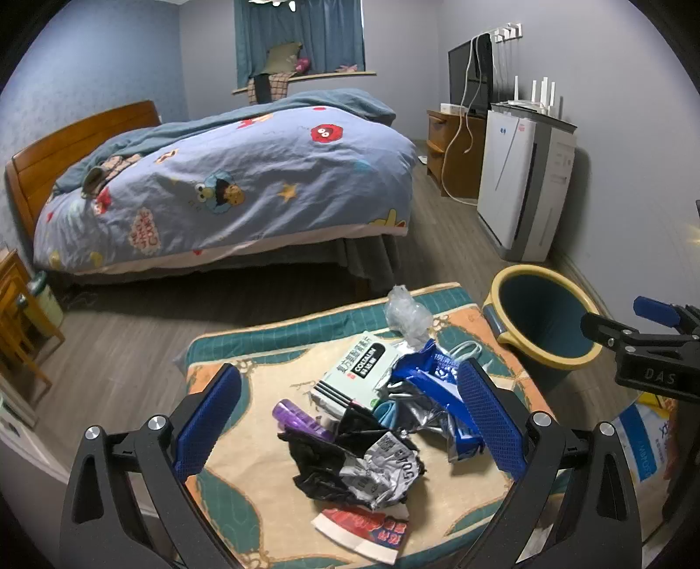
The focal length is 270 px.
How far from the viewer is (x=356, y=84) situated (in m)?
2.305

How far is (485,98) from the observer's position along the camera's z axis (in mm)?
982

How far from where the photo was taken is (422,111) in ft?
8.023

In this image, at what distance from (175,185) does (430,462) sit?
0.846 meters

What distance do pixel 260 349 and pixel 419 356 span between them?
0.812ft

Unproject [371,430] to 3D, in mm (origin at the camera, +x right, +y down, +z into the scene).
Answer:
(19, 128, 220)

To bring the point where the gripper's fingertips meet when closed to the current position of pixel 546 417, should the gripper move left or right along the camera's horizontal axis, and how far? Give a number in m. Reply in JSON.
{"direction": "right", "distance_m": 0.063}

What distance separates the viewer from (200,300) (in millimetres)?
856

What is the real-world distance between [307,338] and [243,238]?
359 millimetres

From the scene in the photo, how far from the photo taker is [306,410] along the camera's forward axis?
0.334 m

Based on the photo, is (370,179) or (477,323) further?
(370,179)

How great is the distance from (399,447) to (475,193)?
1.539 meters

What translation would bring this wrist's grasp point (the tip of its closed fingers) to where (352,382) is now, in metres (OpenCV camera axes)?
(0.003, 0.075, 0.174)

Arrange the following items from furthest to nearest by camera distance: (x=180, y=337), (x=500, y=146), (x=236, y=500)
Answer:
(x=500, y=146), (x=180, y=337), (x=236, y=500)

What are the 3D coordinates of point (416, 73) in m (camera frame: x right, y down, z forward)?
(0.712, -2.316, 2.147)

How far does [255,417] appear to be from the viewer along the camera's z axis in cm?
32.3

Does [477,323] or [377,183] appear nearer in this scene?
[477,323]

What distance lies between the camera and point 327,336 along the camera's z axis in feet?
1.398

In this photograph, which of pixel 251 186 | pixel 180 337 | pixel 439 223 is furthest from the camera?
pixel 439 223

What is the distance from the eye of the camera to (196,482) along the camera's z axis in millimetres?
237

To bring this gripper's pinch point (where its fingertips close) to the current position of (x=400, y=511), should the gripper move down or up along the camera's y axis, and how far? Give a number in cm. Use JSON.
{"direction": "down", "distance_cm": 18.9}

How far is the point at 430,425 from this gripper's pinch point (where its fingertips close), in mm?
205

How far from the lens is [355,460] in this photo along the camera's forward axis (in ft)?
0.686

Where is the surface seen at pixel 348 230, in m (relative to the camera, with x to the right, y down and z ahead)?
(-0.005, -0.128, 0.576)

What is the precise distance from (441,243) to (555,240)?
1.759ft

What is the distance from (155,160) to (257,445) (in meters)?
0.910

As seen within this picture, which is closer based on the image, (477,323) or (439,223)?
(477,323)
